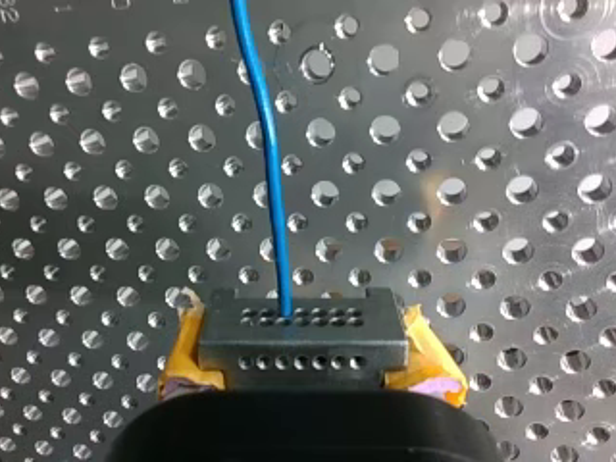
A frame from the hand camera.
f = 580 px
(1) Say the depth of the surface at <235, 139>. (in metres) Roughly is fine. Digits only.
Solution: 0.19
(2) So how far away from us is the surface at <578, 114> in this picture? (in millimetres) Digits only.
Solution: 168
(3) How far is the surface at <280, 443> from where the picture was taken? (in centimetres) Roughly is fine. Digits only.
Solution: 7
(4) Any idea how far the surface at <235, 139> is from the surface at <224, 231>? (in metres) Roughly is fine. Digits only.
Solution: 0.03
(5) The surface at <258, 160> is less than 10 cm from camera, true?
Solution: no
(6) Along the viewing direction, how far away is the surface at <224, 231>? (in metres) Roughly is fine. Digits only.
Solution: 0.20
